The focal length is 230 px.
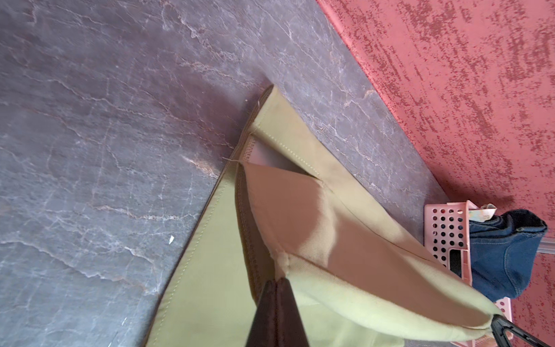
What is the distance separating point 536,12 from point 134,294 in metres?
0.525

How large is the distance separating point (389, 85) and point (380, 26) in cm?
11.8

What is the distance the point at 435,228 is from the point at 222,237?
47.7 cm

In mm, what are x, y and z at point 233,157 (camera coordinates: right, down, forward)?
(-46, -16, 235)

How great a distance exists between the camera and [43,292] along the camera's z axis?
0.484 feet

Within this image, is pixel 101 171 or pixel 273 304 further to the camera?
pixel 101 171

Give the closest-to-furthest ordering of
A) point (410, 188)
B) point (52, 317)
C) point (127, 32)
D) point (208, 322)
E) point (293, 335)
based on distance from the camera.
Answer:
1. point (293, 335)
2. point (52, 317)
3. point (127, 32)
4. point (208, 322)
5. point (410, 188)

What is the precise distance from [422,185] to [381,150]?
0.190 m

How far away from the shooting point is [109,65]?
0.574 feet

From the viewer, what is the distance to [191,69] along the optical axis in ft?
0.706

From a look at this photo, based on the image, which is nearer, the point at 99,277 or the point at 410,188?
the point at 99,277

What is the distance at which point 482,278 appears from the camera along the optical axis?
519mm

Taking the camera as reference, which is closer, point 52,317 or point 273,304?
point 273,304

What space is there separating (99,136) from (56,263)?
0.275 feet

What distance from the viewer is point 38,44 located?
151 millimetres

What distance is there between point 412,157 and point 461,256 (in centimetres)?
19.9

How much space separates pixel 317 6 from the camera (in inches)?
13.53

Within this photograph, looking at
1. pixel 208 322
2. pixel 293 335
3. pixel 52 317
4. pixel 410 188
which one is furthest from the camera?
pixel 410 188

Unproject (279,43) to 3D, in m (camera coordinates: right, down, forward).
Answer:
(0.003, -0.158, 0.289)

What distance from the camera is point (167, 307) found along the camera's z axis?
0.191 metres

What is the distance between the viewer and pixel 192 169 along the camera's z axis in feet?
0.689

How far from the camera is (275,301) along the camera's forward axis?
0.082m

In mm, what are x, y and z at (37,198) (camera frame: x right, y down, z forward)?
(-155, 15, 147)
